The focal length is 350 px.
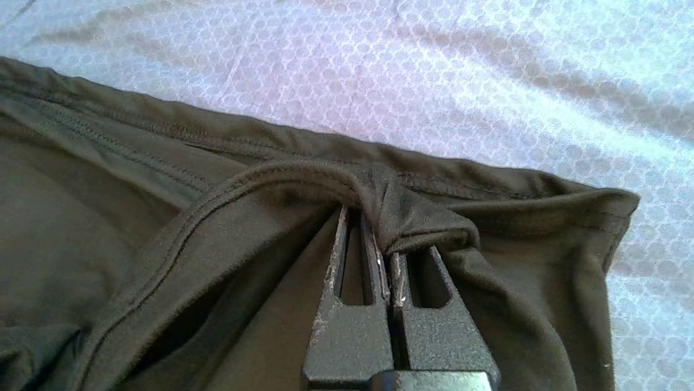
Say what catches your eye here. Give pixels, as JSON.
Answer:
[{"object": "garment", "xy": [412, 217]}]

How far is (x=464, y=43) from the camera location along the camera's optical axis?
16.4 cm

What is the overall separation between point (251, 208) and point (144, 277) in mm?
54

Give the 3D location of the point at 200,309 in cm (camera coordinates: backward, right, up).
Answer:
(-13.8, -5.8, -4.5)

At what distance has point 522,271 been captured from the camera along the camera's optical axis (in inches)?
5.04

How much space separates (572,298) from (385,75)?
12.0cm

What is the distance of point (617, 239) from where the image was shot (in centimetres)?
12.7

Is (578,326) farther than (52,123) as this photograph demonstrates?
No

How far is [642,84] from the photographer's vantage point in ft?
0.485

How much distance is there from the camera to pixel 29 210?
167 millimetres

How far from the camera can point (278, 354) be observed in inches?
5.14

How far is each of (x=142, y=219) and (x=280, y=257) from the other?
71 mm

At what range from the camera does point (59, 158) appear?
17.3 cm

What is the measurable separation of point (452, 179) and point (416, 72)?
58 millimetres

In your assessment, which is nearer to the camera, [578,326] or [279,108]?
[578,326]

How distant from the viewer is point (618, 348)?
130mm

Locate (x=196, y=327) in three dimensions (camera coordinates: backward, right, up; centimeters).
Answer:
(-13.8, -6.1, -5.2)
